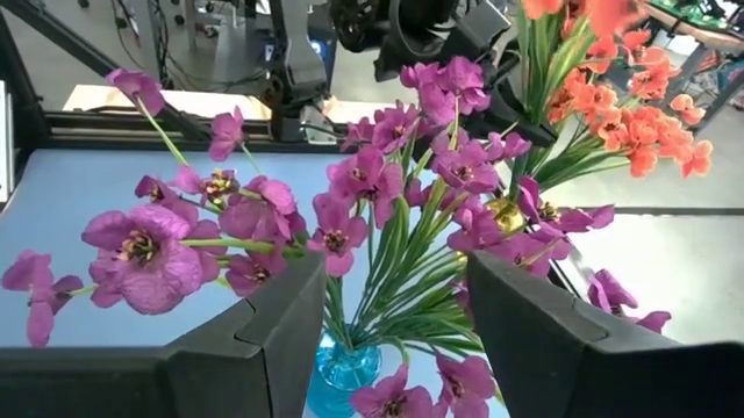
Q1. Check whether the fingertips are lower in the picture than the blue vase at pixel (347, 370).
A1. No.

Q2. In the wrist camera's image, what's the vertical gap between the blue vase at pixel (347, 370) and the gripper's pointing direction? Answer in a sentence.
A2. The gripper's vertical error to the blue vase at pixel (347, 370), expressed in its own frame, is 7.2 inches down.

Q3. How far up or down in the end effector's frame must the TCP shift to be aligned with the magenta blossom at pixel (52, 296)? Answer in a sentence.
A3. The TCP, moving up or down in the gripper's frame to center on the magenta blossom at pixel (52, 296), needs to go 1.0 inches down.

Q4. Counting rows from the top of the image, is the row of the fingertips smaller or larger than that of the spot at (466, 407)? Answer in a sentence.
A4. The row number is smaller for the fingertips.

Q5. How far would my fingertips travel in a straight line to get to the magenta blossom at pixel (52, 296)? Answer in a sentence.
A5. The distance separating the magenta blossom at pixel (52, 296) from the fingertips is 5.2 inches.

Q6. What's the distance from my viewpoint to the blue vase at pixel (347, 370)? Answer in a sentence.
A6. The estimated depth of the blue vase at pixel (347, 370) from the camera is 12.3 inches.

